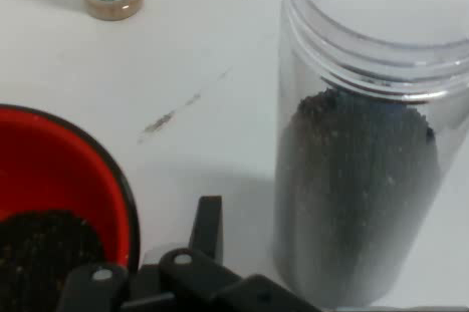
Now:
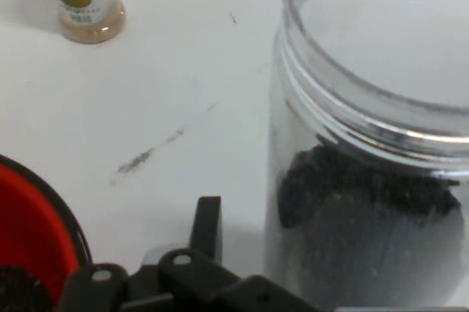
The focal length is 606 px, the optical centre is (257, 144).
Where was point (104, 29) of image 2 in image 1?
[125, 7]
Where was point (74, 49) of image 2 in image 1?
[99, 26]
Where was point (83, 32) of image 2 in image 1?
[107, 10]
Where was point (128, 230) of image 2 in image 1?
[156, 181]
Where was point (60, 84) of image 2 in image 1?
[89, 58]
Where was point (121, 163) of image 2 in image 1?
[146, 124]
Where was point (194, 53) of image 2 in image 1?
[207, 27]
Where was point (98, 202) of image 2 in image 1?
[129, 158]
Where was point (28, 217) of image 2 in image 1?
[76, 165]
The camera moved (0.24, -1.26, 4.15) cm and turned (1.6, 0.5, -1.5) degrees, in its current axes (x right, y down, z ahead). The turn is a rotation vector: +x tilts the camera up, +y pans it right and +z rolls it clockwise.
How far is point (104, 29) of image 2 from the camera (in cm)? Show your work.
Same point in image 1: (125, 7)
Lens distortion: small
Corrected for the turn = (125, 7) rotated by (-1.6, -0.5, 1.5) degrees = (124, 21)
Parallax in x = 124 - 104 = 20 px
Pixels from centre = 124 - 257 = -133 px
Depth = (focal length · move right - pixels from centre · move ahead) / parallax = (606 · 0.24 - (-133) · 4.15) / 20 = (145.44 - (-551.95)) / 20 = 697.39 / 20 = 34.9 cm
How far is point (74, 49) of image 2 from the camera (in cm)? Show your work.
Same point in image 1: (99, 26)
Lens distortion: small
Corrected for the turn = (99, 26) rotated by (-1.6, -0.5, 1.5) degrees = (97, 39)
Parallax in x = 97 - 74 = 23 px
Pixels from centre = 97 - 257 = -160 px
Depth = (focal length · move right - pixels from centre · move ahead) / parallax = (606 · 0.24 - (-160) · 4.15) / 23 = (145.44 - (-664)) / 23 = 809.44 / 23 = 35.2 cm
